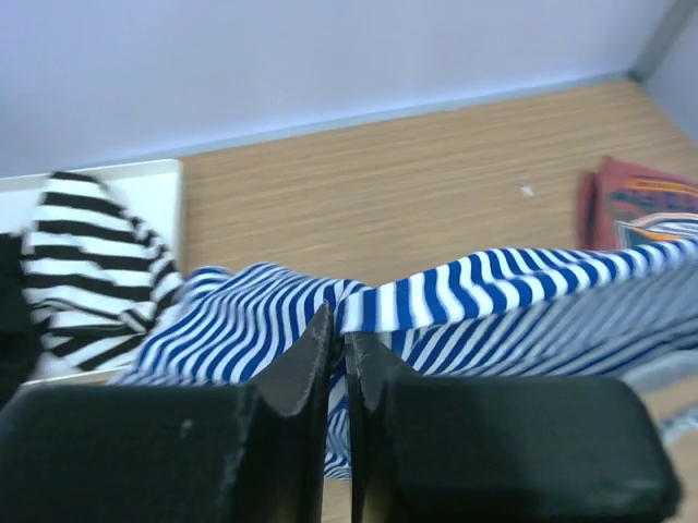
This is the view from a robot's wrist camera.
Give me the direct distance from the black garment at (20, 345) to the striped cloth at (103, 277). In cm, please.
10.4 centimeters.
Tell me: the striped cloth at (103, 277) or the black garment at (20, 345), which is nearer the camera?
The black garment.
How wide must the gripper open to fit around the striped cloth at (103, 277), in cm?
17.3 centimeters.
